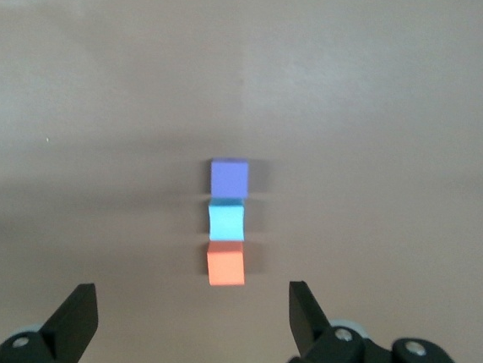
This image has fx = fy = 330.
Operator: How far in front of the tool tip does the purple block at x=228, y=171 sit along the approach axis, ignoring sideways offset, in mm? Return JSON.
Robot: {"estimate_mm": 388}
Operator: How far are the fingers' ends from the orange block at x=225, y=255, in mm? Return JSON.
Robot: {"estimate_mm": 427}
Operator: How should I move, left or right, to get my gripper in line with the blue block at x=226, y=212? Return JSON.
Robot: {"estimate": "right"}
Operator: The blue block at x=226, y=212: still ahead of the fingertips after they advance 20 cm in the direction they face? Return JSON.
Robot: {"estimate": true}
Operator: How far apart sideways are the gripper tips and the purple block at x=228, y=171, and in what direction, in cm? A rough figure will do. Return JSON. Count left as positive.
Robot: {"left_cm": -4}
